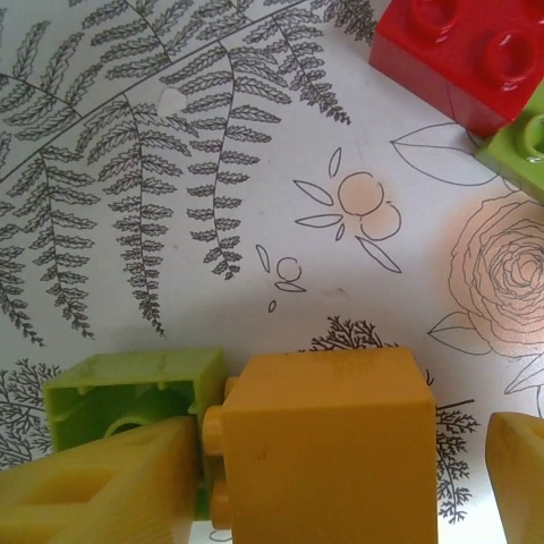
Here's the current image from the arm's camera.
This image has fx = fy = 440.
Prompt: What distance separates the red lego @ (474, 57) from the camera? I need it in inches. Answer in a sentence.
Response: That's 3.2 inches.

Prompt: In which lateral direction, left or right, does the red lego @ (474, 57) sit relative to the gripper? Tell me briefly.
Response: Right, as far as I can tell.

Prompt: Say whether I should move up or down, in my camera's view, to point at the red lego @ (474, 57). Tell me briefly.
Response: Up, toward the red lego @ (474, 57).

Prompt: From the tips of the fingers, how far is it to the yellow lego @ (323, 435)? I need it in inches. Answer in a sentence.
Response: That's about 0.9 inches.

